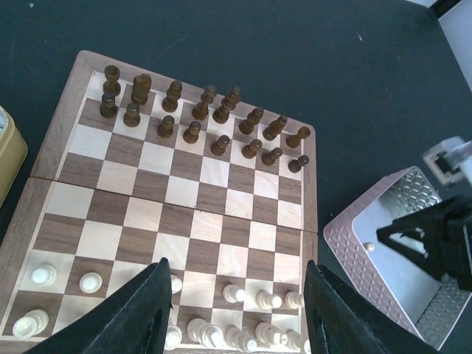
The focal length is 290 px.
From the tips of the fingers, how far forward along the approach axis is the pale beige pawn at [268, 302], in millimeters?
120 millimeters.
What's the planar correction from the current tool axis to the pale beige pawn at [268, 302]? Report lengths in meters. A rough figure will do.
0.03 meters to the right / 0.15 meters down.
